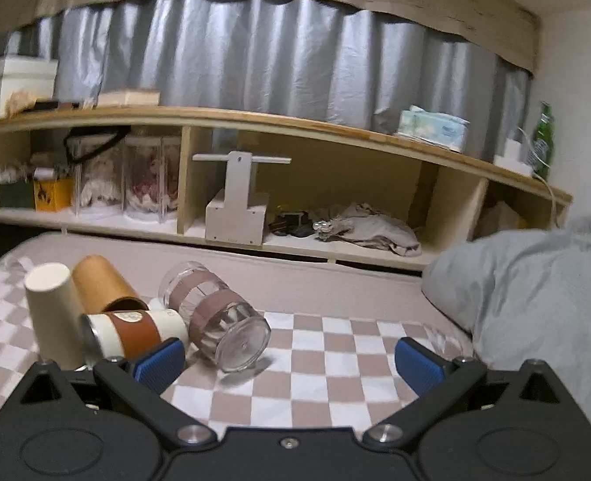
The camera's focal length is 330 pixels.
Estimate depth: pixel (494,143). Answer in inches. 37.9 in
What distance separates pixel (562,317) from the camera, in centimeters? 36.1 cm
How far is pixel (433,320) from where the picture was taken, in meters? 0.603 m
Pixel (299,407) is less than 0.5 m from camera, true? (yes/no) Yes
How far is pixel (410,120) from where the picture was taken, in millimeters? 798 mm
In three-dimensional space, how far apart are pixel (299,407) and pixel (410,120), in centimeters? 76.1 cm
